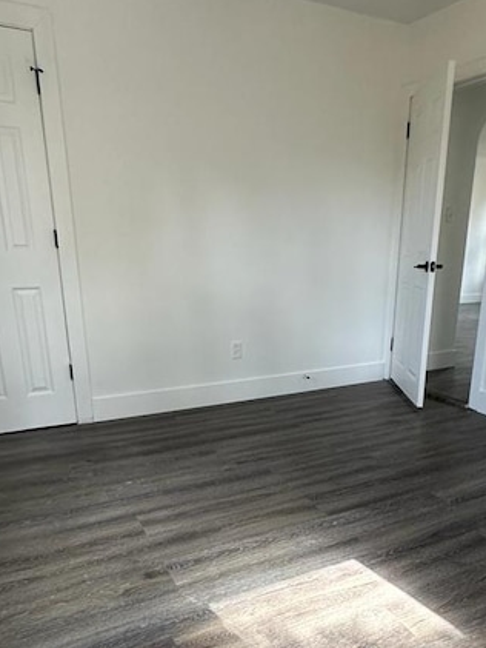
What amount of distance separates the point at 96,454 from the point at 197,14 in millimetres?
2659

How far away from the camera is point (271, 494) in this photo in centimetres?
240

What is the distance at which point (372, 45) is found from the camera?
13.2 feet

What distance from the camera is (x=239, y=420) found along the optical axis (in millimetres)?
3421

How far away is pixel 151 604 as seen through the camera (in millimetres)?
1648

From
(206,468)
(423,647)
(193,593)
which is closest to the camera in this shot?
(423,647)

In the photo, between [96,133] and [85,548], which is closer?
[85,548]

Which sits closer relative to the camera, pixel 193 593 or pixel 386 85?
pixel 193 593

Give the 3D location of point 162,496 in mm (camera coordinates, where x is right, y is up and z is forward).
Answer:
(-380, -840, 2407)

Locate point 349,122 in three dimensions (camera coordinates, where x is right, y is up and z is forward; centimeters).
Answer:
(80, 140, 403)

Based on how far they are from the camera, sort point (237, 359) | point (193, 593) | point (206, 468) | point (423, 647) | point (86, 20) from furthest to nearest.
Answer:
point (237, 359) > point (86, 20) > point (206, 468) > point (193, 593) > point (423, 647)

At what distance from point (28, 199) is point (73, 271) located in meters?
0.44

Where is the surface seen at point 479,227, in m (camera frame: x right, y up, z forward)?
(3.93, 1.51, 8.73)

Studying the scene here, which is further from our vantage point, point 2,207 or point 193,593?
point 2,207

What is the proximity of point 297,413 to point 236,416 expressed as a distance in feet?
1.42

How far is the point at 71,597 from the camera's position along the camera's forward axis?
1.69 meters

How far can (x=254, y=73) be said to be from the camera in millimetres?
3680

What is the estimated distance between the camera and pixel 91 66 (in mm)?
3268

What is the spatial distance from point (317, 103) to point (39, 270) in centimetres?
219

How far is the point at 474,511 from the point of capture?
2.17m

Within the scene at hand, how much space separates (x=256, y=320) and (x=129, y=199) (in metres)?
1.15

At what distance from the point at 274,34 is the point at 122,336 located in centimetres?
217

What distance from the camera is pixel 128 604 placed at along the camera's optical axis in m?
1.65
